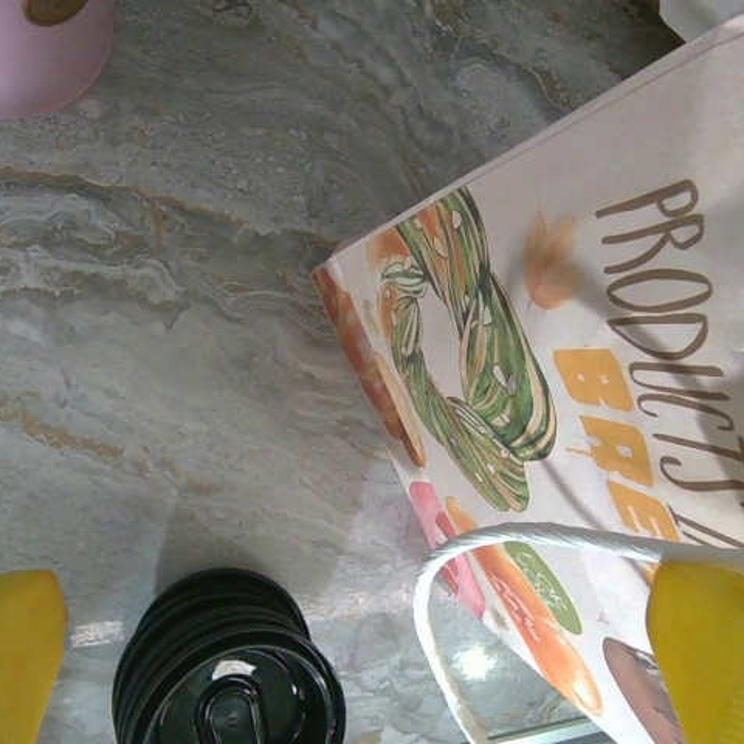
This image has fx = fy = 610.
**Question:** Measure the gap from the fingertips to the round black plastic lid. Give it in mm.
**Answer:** 189 mm

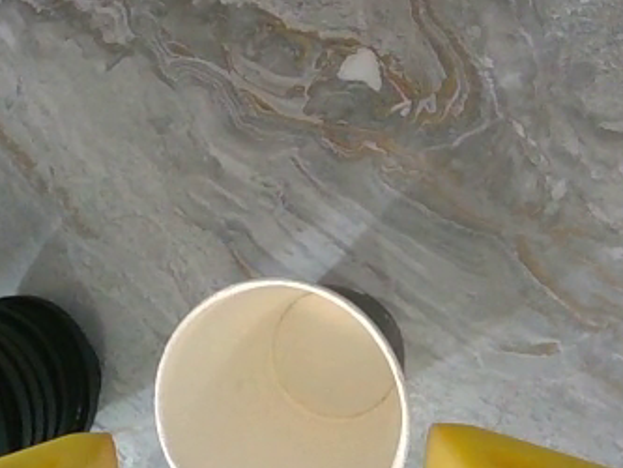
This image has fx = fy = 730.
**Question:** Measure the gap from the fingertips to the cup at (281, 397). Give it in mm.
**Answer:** 260 mm

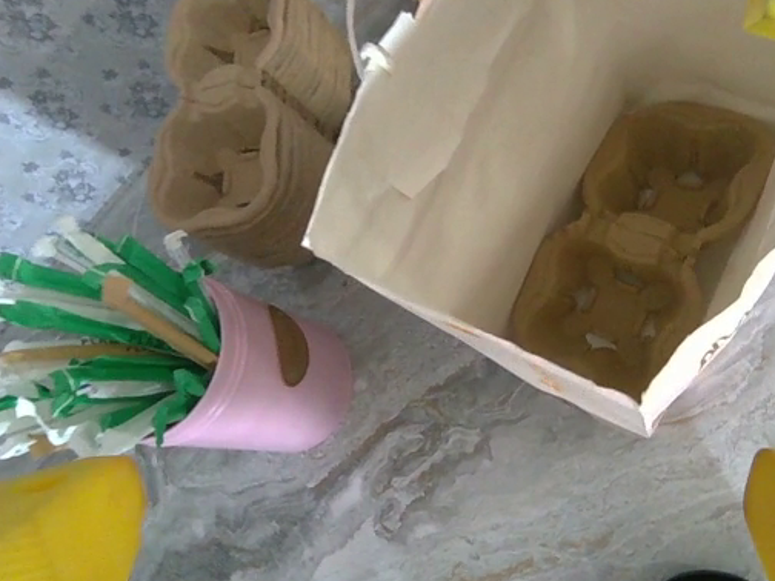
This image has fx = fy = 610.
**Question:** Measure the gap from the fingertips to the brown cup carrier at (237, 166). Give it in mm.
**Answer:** 403 mm

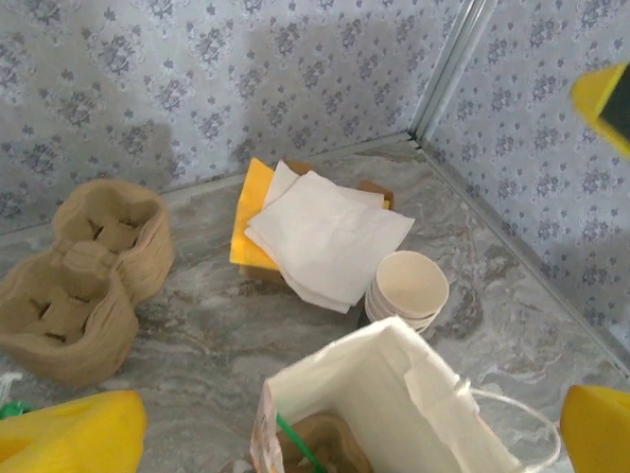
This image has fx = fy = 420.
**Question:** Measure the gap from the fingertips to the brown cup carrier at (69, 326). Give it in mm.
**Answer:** 444 mm

